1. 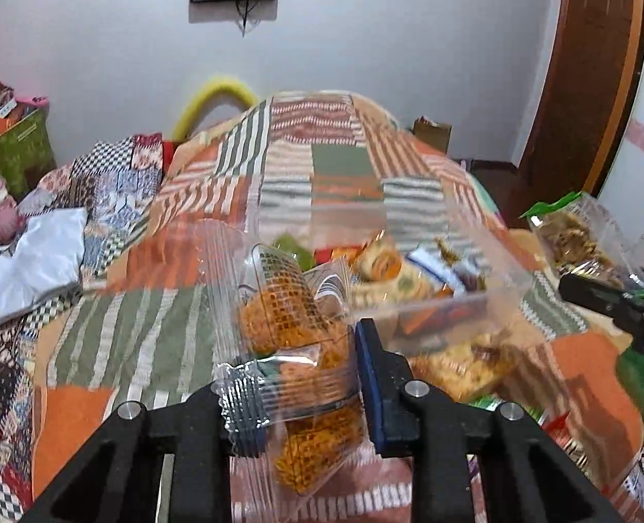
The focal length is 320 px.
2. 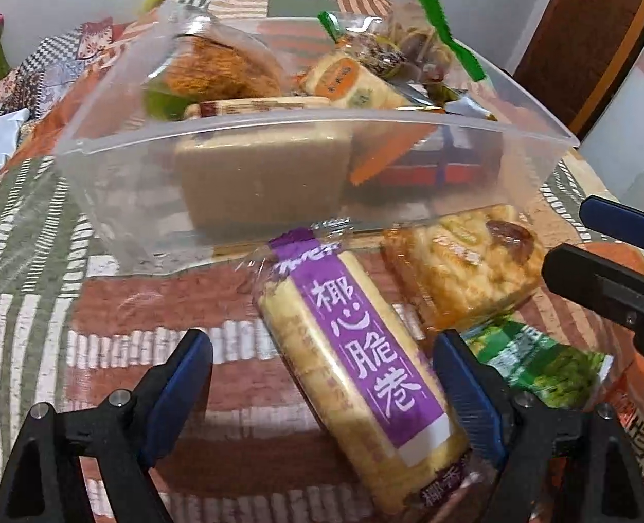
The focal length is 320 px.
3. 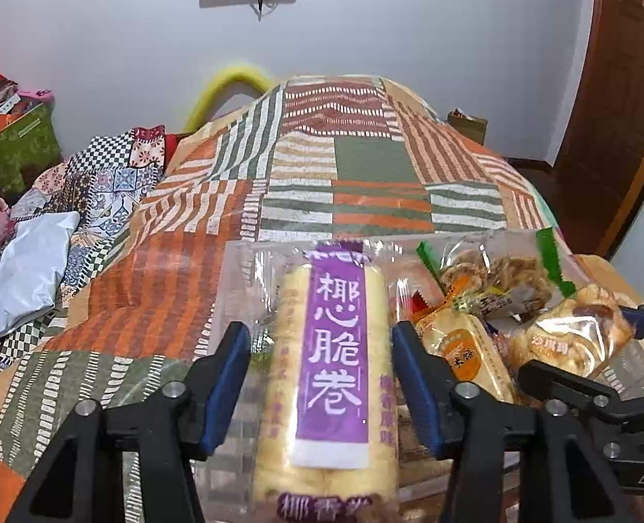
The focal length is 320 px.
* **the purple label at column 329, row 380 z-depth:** 9 centimetres.
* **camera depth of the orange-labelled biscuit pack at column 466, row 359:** 15 centimetres.
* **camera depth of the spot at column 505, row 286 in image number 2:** 12 centimetres.
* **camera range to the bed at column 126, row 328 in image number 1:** 27 centimetres.
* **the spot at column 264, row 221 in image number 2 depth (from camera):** 14 centimetres.
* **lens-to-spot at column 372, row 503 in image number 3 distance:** 7 centimetres.
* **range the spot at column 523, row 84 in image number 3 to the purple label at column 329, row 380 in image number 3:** 213 centimetres.
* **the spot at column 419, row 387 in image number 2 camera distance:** 9 centimetres.
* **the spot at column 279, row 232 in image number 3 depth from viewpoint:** 32 centimetres.
